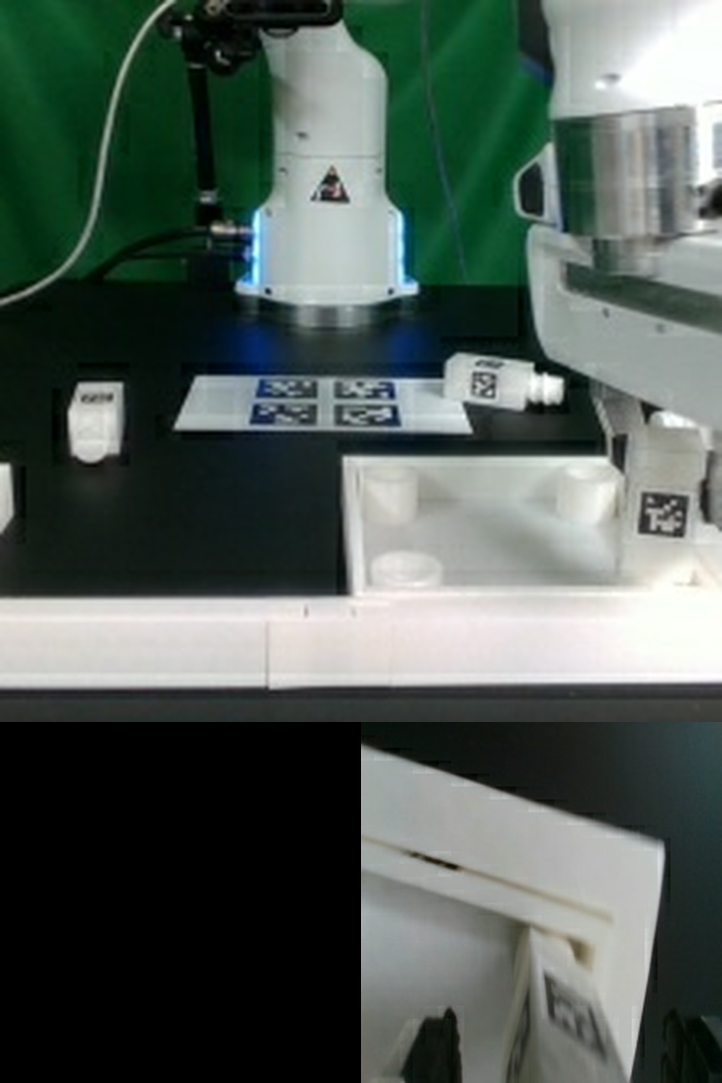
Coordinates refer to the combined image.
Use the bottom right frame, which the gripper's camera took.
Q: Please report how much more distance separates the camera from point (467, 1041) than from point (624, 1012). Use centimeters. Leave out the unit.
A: 2.4
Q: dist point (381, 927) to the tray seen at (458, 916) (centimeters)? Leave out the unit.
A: 4.0
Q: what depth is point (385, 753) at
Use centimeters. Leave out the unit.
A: 12.8
